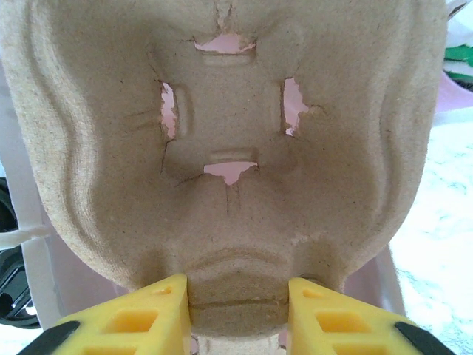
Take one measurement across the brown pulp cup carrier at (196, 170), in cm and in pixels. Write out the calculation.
Physical size ≈ 10.0 cm
Edges: (33, 170), (422, 170)
Size in pixels = 422 − 33 = 389 px
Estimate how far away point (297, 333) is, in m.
0.068
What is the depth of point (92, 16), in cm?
7.0
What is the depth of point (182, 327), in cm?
7.4
